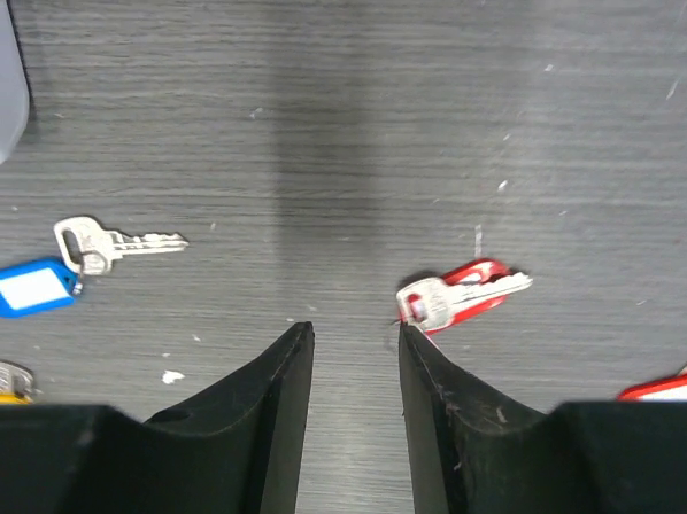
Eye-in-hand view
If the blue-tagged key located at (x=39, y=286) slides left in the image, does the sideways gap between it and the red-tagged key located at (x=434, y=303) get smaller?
no
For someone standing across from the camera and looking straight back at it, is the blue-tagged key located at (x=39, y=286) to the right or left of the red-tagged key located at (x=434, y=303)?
right
